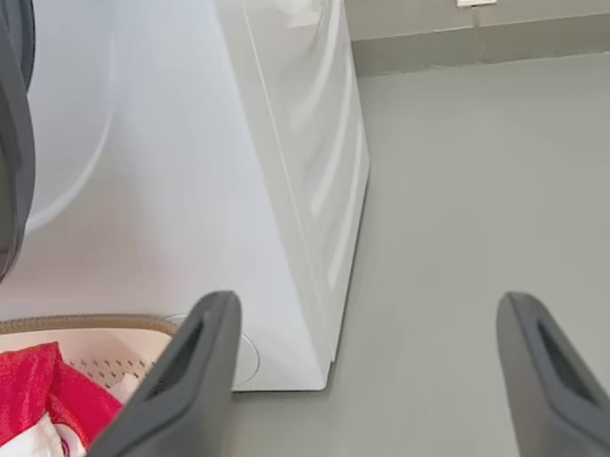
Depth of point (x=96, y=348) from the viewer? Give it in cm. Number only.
64.5

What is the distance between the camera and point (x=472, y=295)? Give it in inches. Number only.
30.4

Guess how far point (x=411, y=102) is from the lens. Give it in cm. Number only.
121.7

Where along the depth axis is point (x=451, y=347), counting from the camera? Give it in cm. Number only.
71.4

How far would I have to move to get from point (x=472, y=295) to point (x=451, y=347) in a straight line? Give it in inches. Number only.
3.4

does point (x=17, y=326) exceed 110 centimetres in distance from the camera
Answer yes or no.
No

